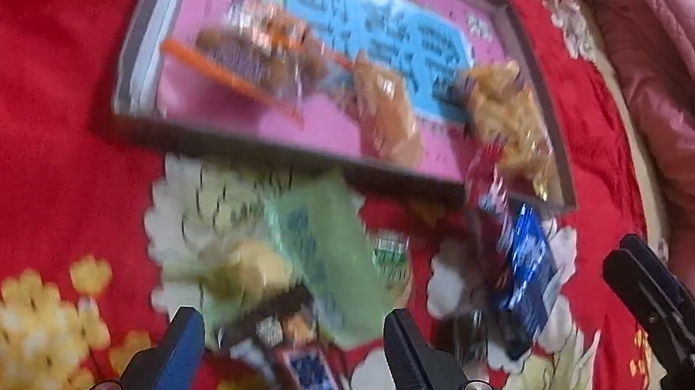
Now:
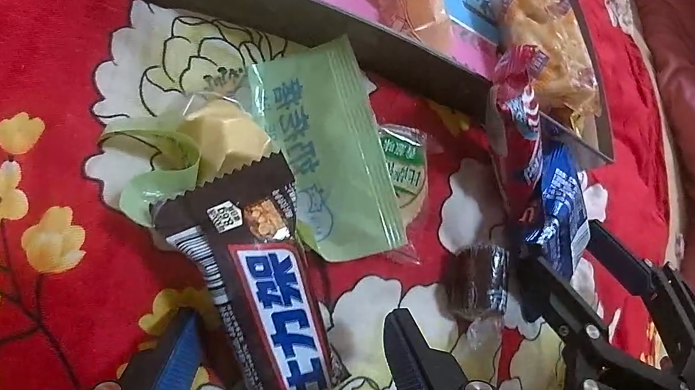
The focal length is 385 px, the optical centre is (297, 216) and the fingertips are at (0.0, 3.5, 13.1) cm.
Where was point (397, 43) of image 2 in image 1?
[379, 171]
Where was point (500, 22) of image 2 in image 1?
[465, 106]
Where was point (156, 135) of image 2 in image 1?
[202, 268]
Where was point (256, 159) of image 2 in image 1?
[285, 289]
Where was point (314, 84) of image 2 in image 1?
[318, 214]
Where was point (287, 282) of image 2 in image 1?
[319, 371]
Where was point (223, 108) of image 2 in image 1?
[254, 248]
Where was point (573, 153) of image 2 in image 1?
[540, 211]
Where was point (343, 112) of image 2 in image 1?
[342, 234]
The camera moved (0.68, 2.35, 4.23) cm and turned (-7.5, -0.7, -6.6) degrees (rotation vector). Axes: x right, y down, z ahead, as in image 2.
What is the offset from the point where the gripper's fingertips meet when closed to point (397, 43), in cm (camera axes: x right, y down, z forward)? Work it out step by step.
In image 1: (379, 171)
Lens distortion: too large to triangulate
Estimated depth ≈ 12.8 cm
Right of the camera ≈ 3.7 cm
Down from the camera ≈ -6.4 cm
Offset = (right, down, depth) - fingertips = (3.7, -6.4, 12.8) - (0.0, 3.5, 13.1) = (3.7, -9.9, -0.3) cm
Would the fingertips close on that exact spot? no
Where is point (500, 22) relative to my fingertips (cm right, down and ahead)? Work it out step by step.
In image 1: (465, 106)
Lens distortion: too large to triangulate
Estimated depth ≈ 18.3 cm
Right of the camera ≈ 12.0 cm
Down from the camera ≈ -11.5 cm
Offset = (right, down, depth) - fingertips = (12.0, -11.5, 18.3) - (0.0, 3.5, 13.1) = (12.0, -15.0, 5.2) cm
Would the fingertips close on that exact spot? no
